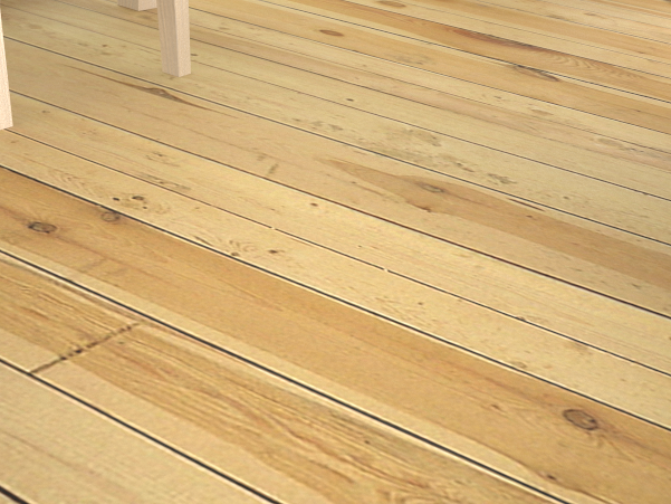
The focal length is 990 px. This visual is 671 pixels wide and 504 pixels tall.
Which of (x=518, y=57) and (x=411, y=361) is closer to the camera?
(x=411, y=361)

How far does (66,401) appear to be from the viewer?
2.29ft

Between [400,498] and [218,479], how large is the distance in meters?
0.12

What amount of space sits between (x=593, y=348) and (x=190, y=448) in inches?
14.1

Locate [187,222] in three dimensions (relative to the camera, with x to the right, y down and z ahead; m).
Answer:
(-0.15, -0.03, 0.98)

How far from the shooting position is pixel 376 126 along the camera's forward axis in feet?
4.21

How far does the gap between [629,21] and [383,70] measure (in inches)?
28.8

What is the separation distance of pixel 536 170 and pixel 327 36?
61cm

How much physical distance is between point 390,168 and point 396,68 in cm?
42

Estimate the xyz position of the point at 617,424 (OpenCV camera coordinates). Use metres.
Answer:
(0.21, 0.13, 0.73)

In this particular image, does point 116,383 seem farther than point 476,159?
No

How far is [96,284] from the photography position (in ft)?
2.79

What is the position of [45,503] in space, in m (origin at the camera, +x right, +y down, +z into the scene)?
(-0.18, 0.15, 0.61)

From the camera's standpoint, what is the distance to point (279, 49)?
157 centimetres

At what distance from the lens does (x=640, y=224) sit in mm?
1073

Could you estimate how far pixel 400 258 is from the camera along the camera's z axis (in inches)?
37.2

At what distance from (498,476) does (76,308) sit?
37cm

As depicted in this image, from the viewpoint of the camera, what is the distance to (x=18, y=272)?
2.82 ft

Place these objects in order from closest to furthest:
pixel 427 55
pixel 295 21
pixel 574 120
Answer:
pixel 574 120, pixel 427 55, pixel 295 21

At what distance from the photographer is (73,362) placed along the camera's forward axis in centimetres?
74

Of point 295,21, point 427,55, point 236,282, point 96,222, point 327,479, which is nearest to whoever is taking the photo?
point 327,479

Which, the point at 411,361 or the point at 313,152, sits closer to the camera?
the point at 411,361

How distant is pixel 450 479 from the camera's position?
658 mm
